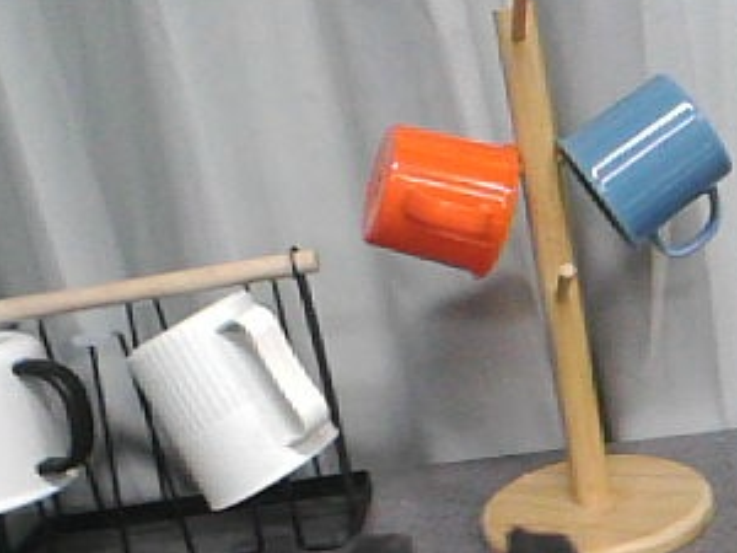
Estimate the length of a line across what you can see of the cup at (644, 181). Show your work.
Actual size ≈ 7.1 cm
Endpoints: (604, 212), (714, 130)
Apparent size = √((714 − 604)² + (212 − 130)²) = 137 px
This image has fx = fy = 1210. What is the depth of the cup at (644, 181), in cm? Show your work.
Depth = focal length × actual size ÷ apparent size = 1210 × 7.1 ÷ 137 = 62.7 cm
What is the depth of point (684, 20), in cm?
70.9
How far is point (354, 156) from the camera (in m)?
0.803
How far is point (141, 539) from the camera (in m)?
0.787
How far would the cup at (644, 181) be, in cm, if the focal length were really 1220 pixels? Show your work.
Depth = focal length × actual size ÷ apparent size = 1220 × 7.1 ÷ 137 = 63.2 cm
